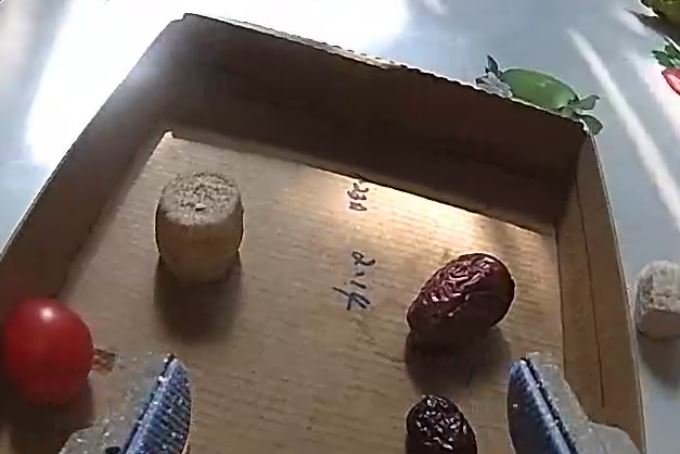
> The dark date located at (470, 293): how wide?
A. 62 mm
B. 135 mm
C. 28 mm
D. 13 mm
C
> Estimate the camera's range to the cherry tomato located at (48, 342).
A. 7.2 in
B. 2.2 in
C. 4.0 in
A
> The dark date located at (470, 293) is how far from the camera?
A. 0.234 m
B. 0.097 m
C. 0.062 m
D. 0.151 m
A
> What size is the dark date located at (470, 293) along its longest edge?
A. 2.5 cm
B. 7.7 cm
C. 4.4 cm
C
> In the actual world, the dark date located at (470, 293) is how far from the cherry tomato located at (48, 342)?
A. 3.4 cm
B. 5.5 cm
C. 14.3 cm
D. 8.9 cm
C
